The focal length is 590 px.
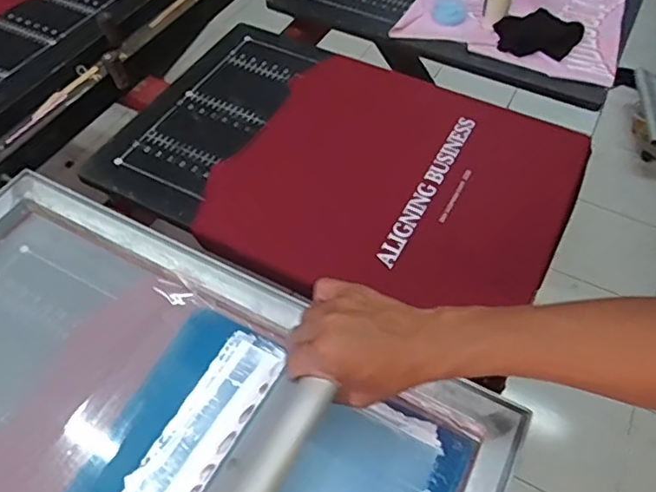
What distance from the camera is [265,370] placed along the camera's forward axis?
61.4 centimetres

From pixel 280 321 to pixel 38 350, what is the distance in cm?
26.0

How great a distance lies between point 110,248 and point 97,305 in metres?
0.07

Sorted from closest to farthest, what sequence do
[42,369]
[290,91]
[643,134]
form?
[42,369] < [290,91] < [643,134]

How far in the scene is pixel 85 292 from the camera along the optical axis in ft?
2.18

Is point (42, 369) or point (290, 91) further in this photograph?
point (290, 91)

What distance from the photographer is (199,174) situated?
2.568 feet

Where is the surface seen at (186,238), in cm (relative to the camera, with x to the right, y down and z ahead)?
(-18.1, -1.1, 75.3)

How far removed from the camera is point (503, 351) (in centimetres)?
42.8

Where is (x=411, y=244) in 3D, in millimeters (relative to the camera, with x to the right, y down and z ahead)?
(102, -3, 715)

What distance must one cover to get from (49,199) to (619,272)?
1575mm

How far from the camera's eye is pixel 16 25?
37.81 inches

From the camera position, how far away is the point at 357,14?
0.97m

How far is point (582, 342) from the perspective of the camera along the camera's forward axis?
1.374 feet

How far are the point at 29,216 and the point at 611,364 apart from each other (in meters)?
0.65

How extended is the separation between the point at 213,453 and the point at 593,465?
3.205 ft

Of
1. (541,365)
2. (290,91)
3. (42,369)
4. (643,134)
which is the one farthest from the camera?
(643,134)

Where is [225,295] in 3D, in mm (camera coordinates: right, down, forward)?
(-112, 53, 648)

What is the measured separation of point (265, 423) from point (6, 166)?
1.764 feet

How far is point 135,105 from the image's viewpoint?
90.3 cm

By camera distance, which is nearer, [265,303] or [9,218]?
[265,303]

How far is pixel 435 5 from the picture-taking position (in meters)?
0.98

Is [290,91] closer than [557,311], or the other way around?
[557,311]
